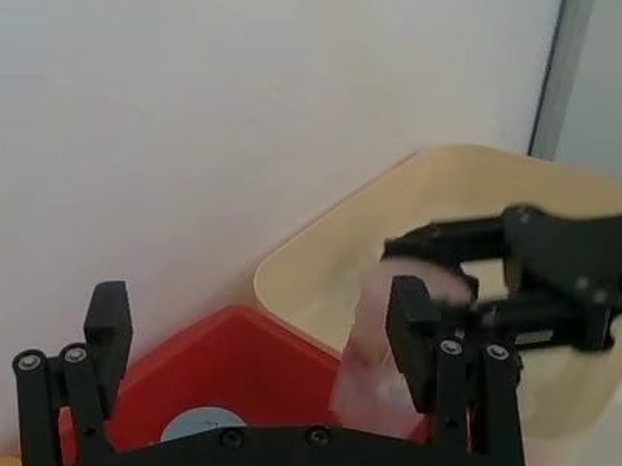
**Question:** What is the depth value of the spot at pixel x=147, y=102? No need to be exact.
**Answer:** The camera is 34 cm from the spot at pixel x=147, y=102.

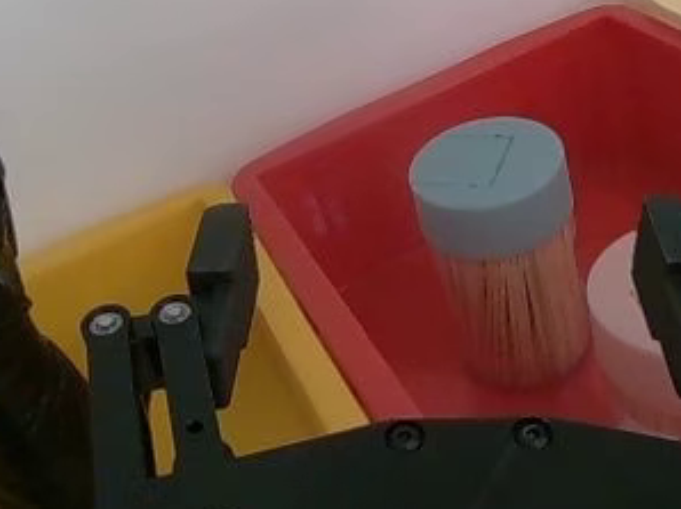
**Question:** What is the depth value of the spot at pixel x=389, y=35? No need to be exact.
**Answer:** The camera is 37 cm from the spot at pixel x=389, y=35.

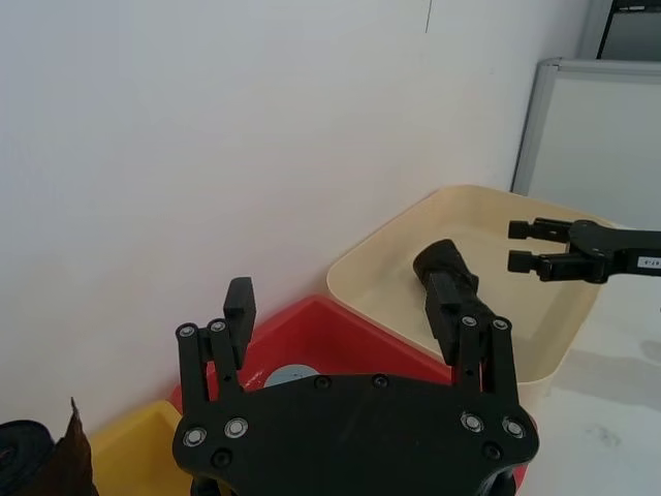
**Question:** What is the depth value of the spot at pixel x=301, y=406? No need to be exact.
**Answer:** The camera is 11 cm from the spot at pixel x=301, y=406.

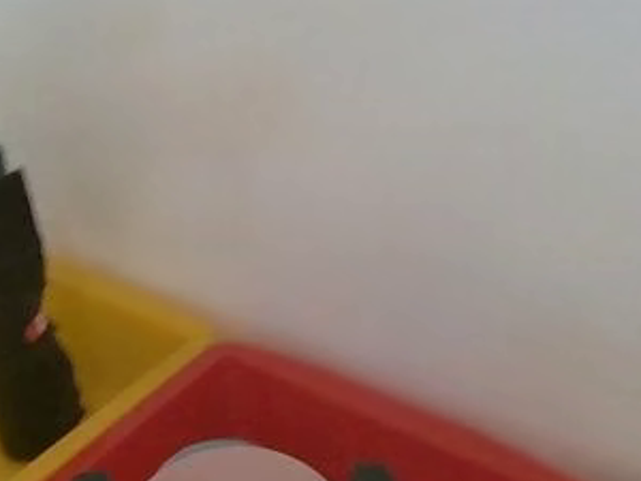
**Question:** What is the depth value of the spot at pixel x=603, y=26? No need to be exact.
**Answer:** The camera is 26 cm from the spot at pixel x=603, y=26.

